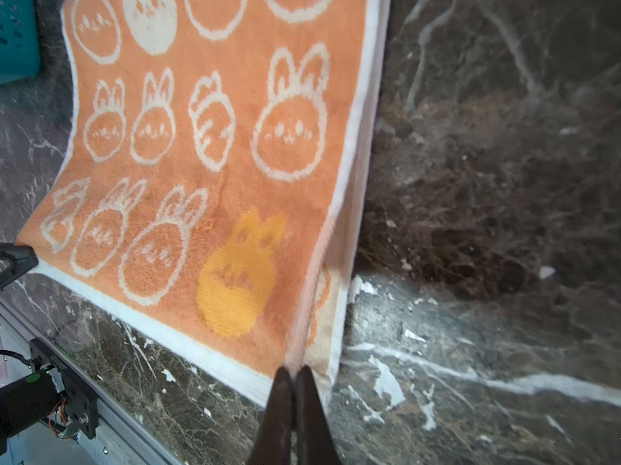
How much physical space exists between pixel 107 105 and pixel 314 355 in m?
0.25

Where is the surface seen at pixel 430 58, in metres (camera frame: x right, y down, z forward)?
(0.052, -0.071, 0.118)

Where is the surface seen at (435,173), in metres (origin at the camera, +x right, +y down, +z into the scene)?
(0.057, -0.025, 0.124)

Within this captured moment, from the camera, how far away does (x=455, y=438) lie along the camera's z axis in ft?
0.45

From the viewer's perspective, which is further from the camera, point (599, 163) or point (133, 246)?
point (133, 246)

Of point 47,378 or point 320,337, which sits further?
point 47,378

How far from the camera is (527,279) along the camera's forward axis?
0.12m

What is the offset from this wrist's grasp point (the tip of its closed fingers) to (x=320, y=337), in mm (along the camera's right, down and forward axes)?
(13, 7, 60)

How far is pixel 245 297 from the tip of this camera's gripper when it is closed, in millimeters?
40

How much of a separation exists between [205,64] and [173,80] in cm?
3.1

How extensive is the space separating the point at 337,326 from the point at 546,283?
94 millimetres

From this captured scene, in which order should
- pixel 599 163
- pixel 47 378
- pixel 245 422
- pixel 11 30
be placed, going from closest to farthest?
pixel 599 163, pixel 245 422, pixel 11 30, pixel 47 378

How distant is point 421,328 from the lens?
0.448 feet

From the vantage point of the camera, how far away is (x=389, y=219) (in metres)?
0.14

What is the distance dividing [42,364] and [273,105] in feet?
1.78

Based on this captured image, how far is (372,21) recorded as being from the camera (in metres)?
0.12

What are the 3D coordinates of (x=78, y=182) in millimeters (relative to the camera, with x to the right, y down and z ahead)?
(-193, -39, 204)

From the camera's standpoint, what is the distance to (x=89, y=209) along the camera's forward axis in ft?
0.62

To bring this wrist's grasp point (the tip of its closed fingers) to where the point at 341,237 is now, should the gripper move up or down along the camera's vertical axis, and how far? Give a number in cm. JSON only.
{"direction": "up", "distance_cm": 4.8}

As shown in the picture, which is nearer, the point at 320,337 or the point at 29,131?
the point at 320,337

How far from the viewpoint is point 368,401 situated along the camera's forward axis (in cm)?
15.6

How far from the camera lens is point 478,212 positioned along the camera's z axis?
119mm

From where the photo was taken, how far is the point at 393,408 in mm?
150

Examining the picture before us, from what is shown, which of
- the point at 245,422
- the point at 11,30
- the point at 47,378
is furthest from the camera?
the point at 47,378

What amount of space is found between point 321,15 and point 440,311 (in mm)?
146

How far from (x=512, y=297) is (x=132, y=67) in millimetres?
271

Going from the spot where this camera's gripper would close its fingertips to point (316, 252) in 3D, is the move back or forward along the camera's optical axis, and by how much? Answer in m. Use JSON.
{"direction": "forward", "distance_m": 0.019}
